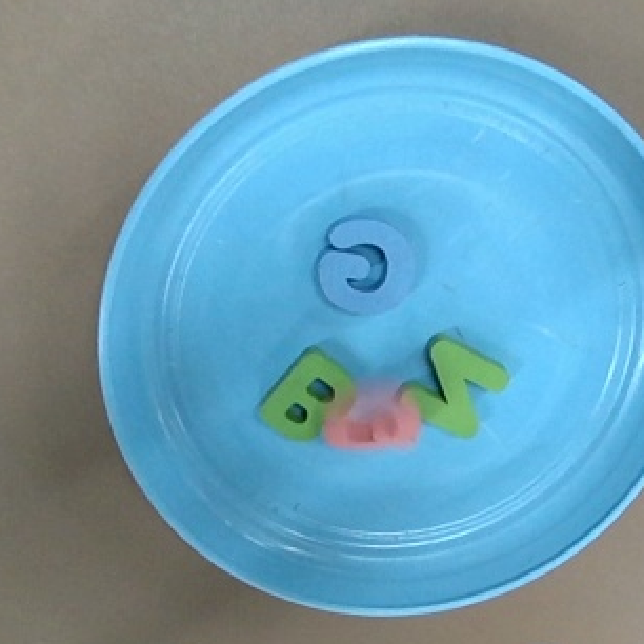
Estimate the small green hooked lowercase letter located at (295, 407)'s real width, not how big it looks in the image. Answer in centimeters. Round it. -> Approx. 2 centimeters
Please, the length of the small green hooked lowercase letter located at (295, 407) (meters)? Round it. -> Approx. 0.03 meters
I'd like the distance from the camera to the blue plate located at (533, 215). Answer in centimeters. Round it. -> Approx. 27 centimeters
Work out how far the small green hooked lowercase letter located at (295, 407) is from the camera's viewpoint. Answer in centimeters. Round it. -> Approx. 28 centimeters
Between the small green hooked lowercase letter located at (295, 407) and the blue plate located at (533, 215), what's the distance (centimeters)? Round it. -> Approx. 10 centimeters
